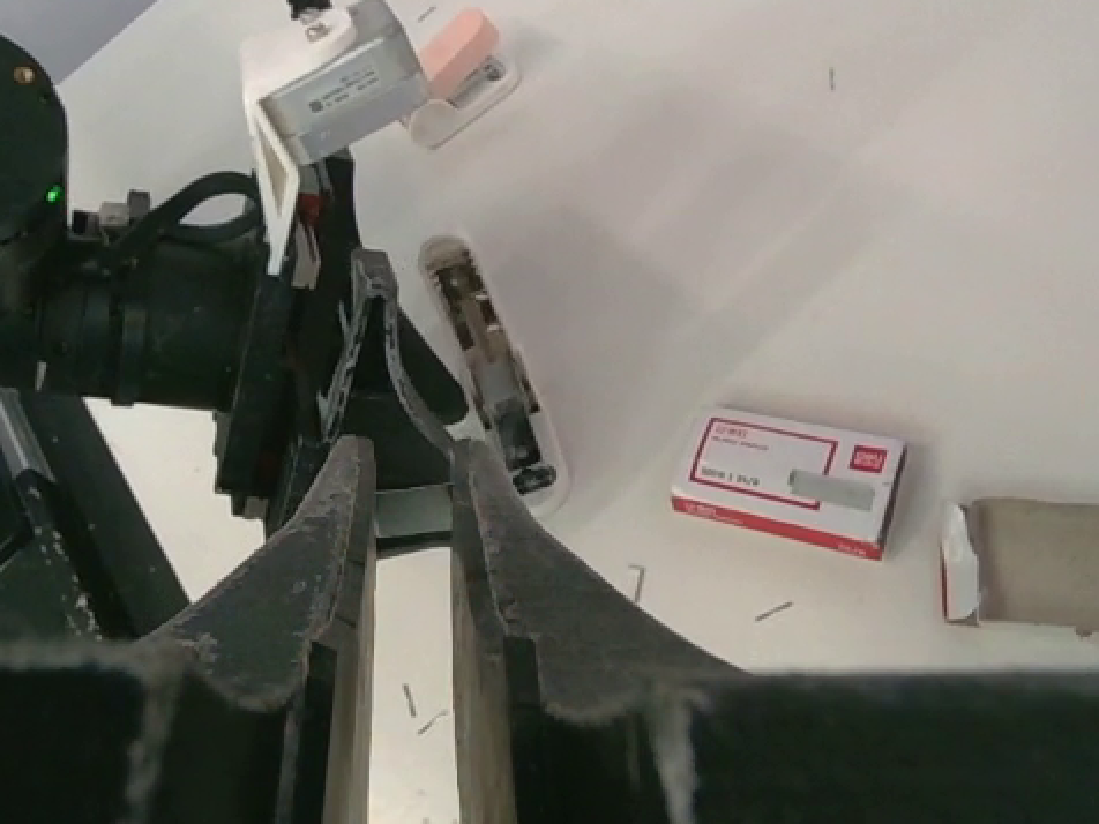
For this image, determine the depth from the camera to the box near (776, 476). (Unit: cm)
32.0
